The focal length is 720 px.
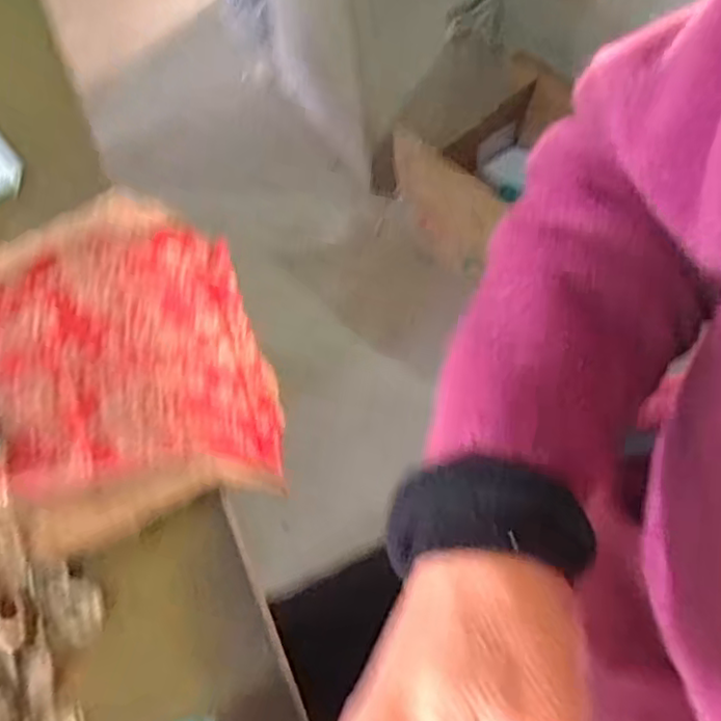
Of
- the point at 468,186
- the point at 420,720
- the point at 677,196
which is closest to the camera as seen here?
the point at 420,720

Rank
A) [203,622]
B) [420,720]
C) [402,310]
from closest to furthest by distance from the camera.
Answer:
[420,720] → [203,622] → [402,310]

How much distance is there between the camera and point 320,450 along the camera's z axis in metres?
1.452

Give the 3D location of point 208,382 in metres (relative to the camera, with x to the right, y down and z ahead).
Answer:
(-0.093, 0.014, 0.463)

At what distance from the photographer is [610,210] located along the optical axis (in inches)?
11.30

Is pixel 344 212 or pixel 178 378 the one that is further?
pixel 344 212

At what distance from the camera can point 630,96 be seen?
0.941 feet

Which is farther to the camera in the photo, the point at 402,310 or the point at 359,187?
the point at 359,187

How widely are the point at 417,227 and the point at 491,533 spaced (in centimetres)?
114.3

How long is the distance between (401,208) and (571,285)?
1073mm

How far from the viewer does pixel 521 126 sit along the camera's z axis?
1233 millimetres

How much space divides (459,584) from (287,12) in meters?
1.575

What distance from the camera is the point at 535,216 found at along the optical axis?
0.310m

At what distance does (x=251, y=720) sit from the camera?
0.352 meters

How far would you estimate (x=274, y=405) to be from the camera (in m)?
0.488

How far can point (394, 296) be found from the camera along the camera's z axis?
136.5 cm

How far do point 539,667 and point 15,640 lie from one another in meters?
0.290

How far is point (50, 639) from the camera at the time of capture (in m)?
0.378

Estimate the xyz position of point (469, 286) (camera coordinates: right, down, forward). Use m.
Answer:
(0.200, -0.134, 1.286)

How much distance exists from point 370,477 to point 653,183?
4.029 ft

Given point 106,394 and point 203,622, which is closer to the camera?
point 203,622

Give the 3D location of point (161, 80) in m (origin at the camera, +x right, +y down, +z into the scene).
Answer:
(-0.431, -0.619, 1.657)

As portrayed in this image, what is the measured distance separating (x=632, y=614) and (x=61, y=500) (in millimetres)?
312
